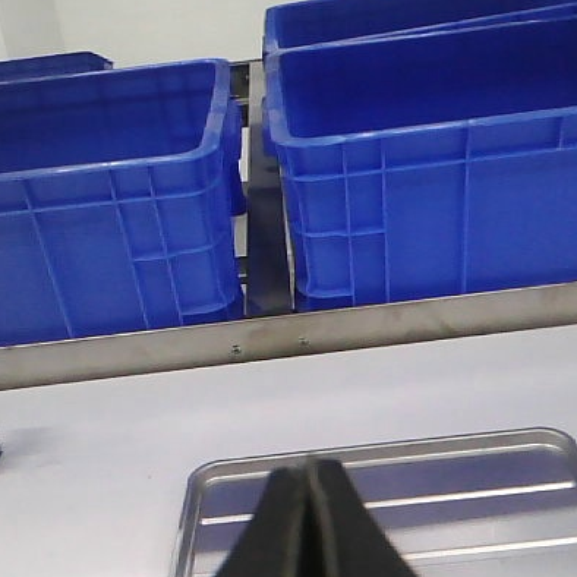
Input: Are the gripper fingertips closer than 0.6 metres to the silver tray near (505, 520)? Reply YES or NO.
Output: YES.
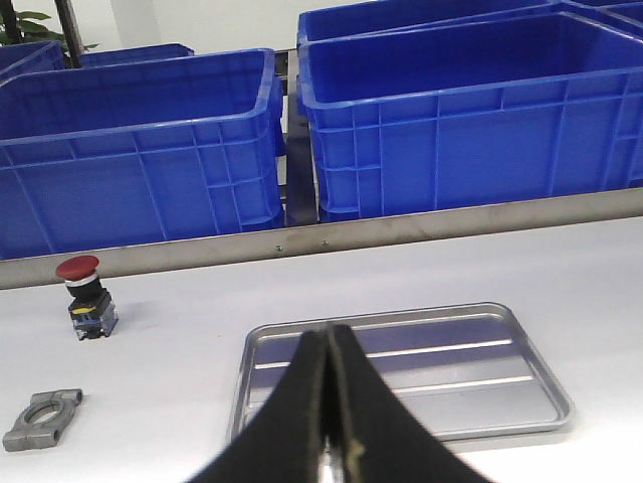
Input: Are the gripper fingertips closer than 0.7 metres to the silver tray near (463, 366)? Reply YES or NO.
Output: YES.
